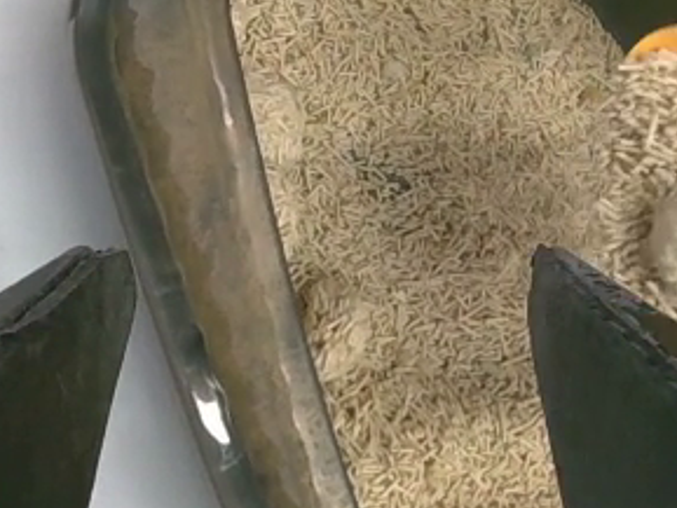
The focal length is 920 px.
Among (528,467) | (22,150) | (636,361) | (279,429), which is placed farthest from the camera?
(528,467)

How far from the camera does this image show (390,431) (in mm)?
325

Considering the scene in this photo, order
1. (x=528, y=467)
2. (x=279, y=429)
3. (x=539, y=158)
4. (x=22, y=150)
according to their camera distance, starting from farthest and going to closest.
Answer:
(x=539, y=158)
(x=528, y=467)
(x=22, y=150)
(x=279, y=429)

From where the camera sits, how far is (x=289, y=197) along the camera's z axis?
321mm

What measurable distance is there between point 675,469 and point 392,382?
0.24 meters

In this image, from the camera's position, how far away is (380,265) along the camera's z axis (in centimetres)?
34.0

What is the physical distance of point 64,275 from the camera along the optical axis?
0.13 metres

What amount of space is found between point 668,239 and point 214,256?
0.12 metres

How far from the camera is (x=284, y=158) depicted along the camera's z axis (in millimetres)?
323

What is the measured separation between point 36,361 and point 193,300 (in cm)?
15.2

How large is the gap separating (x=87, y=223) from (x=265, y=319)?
103 mm

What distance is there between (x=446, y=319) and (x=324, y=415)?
107 millimetres

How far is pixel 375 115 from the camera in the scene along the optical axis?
1.147 feet

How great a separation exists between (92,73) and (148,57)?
0.077 ft

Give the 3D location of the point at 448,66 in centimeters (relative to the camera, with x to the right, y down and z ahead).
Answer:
(4.4, -7.5, 36.2)

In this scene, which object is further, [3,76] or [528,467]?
[528,467]

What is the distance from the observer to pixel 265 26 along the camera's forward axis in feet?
1.08

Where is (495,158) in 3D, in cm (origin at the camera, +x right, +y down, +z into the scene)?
(6.2, -3.9, 36.6)

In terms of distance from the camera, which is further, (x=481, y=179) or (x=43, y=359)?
(x=481, y=179)

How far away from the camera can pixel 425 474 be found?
32.6 cm

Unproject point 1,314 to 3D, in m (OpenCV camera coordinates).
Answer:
(-0.040, 0.007, 0.110)

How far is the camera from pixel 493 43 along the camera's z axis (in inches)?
14.67
